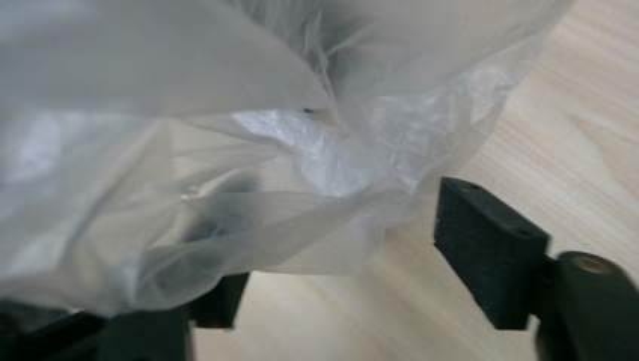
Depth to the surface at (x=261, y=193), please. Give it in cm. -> It's about 17.4cm away.
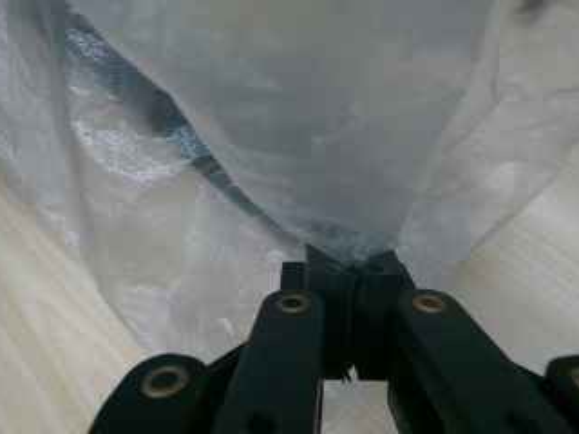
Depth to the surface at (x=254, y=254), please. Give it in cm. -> It's about 18.6cm away.
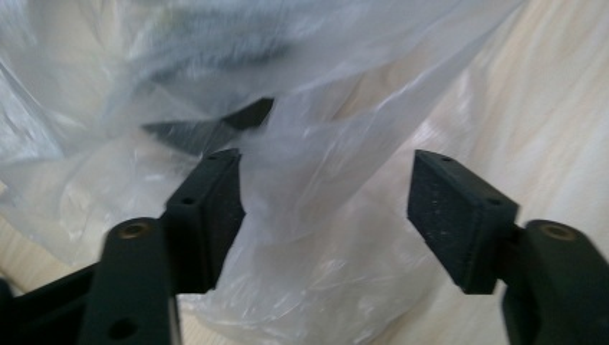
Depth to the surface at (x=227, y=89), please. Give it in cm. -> It's about 17.4cm away.
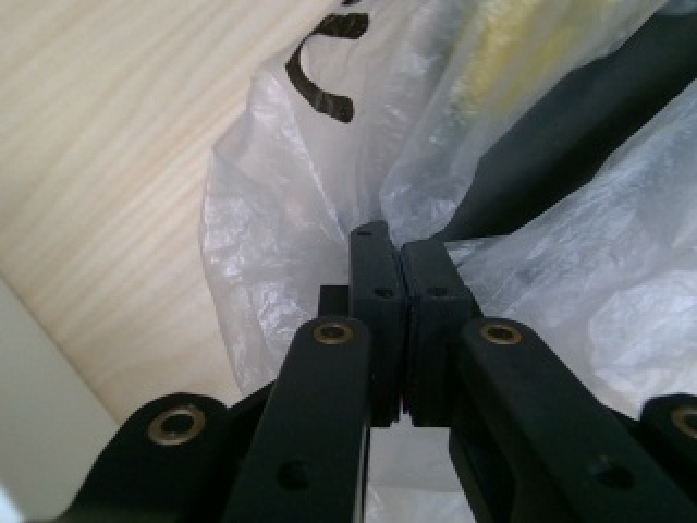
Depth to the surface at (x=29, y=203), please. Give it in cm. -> It's about 19.7cm away.
